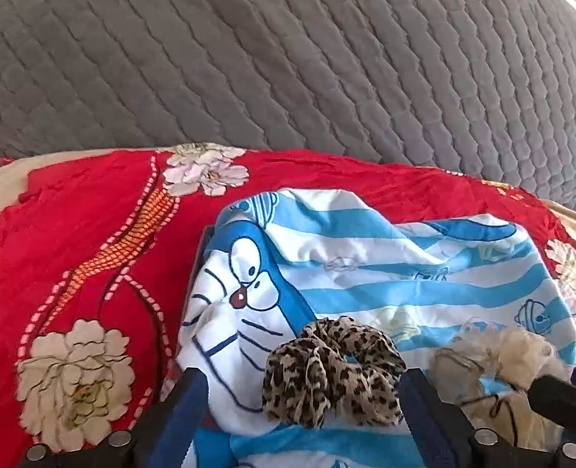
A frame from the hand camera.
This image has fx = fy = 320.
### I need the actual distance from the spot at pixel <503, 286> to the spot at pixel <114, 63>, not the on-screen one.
approx 0.570 m

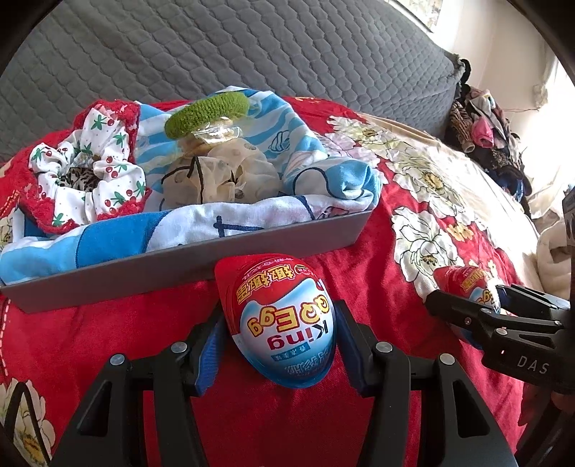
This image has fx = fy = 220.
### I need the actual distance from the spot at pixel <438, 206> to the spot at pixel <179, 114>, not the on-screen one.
approx 0.299 m

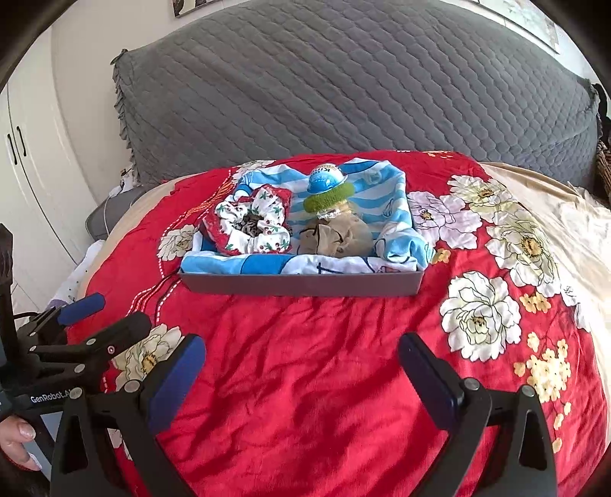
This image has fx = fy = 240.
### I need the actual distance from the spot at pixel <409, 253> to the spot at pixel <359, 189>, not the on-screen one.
approx 0.212 m

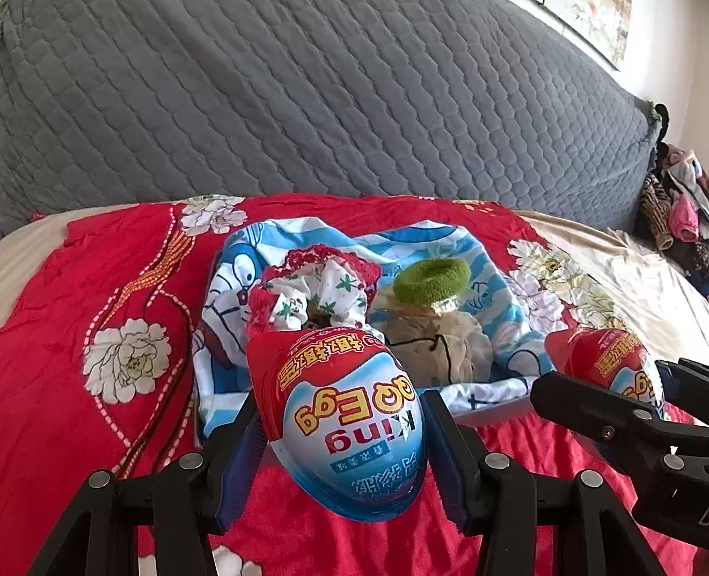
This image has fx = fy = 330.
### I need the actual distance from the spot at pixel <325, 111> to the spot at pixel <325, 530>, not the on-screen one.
approx 0.606 m

